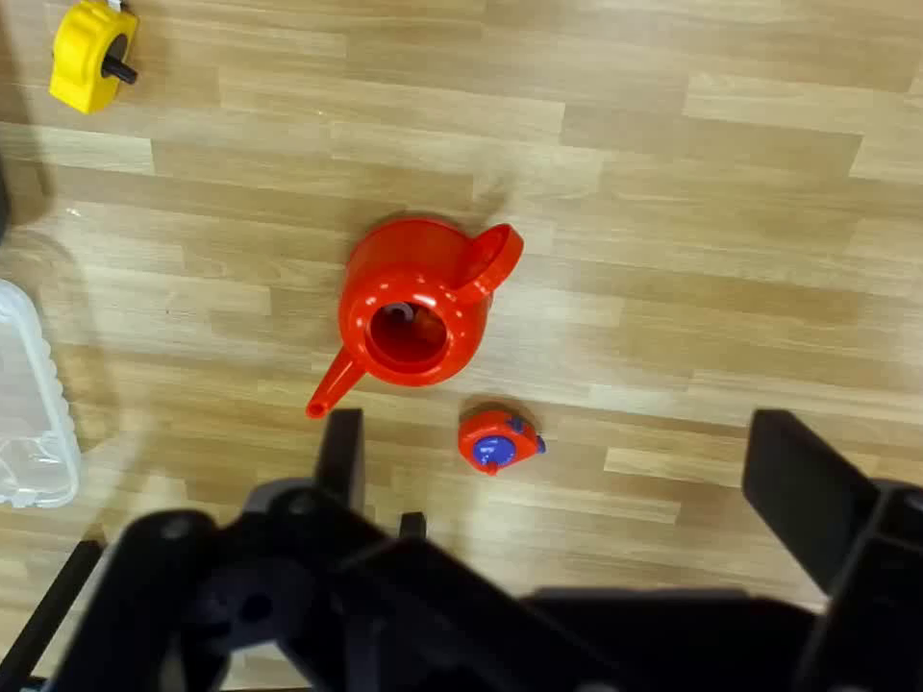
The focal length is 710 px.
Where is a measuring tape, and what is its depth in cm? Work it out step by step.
Location: (87, 55)
Edge pixels: (52, 56), (127, 58)
Apparent size = √((127 - 52)² + (58 - 56)²) = 75 px
Physical size ≈ 4.4 cm
Distance from the camera = focal length × physical size / apparent size = 710 × 4.4 / 75 = 41.7 cm
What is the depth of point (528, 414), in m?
0.60
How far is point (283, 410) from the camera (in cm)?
63.0
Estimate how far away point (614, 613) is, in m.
0.09
